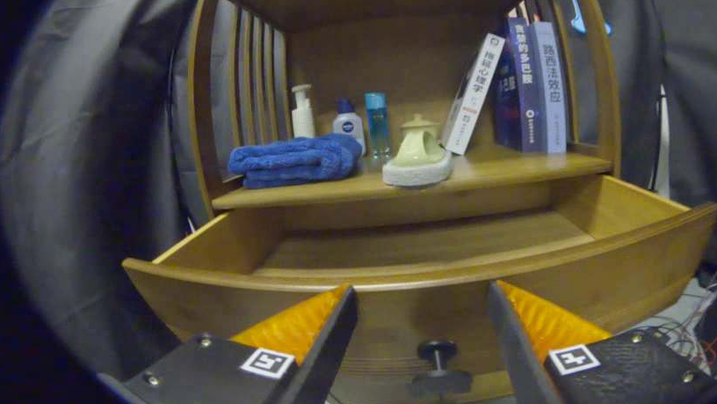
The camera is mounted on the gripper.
Prompt: Estimate the distance between the camera and the blue towel at pixel column 293, row 160. A rough figure will do.
Response: About 37cm.

Prompt: distance camera the point at column 602, row 315
A rough figure will do.
Response: About 13cm.

Prompt: camera distance: the countertop at pixel column 525, row 170 less than the drawer at pixel column 419, row 281? True or false?
Response: False.

Prompt: From where the camera stands, is the point at column 265, row 6 or the point at column 462, row 282 closer?
Response: The point at column 462, row 282.

Prompt: Say the depth of the point at column 265, row 79. A rough figure will do.
Response: About 52cm.

Prompt: Can you tell how far the point at column 239, row 119 is from the camera? A rough figure will do.
Response: About 43cm.

Prompt: Now determine: the point at column 545, row 71 or the point at column 474, row 76, which is farther from the camera?
Response: The point at column 474, row 76.

